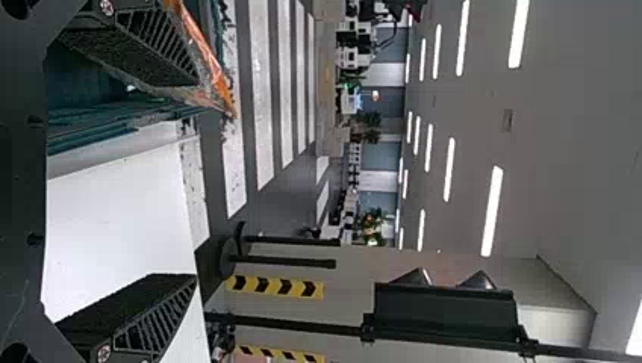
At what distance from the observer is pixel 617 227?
2.086m

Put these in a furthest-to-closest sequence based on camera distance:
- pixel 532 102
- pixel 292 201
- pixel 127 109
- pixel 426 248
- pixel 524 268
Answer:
pixel 426 248 > pixel 292 201 > pixel 532 102 > pixel 524 268 > pixel 127 109

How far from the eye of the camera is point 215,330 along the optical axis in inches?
96.06

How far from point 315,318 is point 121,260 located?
2.356 meters

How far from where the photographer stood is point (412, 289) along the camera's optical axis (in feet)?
5.732

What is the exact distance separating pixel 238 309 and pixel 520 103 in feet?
11.512

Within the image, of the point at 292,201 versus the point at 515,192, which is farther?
the point at 292,201

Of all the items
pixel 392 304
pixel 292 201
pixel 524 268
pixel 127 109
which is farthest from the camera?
pixel 292 201

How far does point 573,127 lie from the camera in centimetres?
258.9

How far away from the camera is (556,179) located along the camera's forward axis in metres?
2.785

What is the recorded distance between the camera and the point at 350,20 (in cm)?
838.0

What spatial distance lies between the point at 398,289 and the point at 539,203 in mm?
2078

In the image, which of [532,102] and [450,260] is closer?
[450,260]

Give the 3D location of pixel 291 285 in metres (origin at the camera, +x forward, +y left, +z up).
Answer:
(2.584, 0.234, -0.831)

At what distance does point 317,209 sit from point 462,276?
15.666 ft

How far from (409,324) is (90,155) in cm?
169.5

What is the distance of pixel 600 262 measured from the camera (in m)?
2.220

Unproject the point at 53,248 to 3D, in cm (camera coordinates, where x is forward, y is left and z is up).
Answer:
(38.6, 31.7, -8.2)

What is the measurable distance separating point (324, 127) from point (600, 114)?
5.135 m

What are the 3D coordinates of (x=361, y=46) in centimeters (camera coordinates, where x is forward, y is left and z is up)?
(916.7, -111.7, 375.6)

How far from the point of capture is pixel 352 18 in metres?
8.364

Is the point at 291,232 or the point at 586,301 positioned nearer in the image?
the point at 586,301

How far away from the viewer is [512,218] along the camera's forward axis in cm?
355.6
